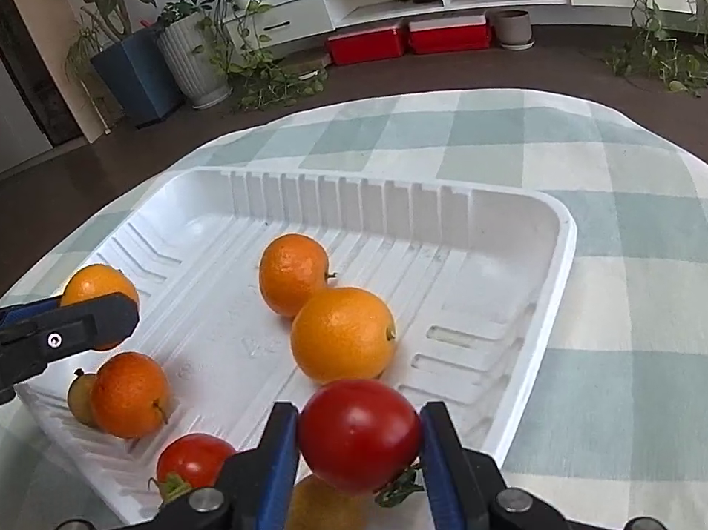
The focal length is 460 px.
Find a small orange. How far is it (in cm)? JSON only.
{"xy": [345, 333], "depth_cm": 16.2}
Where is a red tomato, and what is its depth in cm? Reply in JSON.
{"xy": [357, 429], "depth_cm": 10.4}
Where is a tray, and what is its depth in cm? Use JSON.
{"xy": [468, 265], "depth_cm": 21.0}
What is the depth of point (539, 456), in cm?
14.1
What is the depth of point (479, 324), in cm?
18.6
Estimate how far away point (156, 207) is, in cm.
30.0
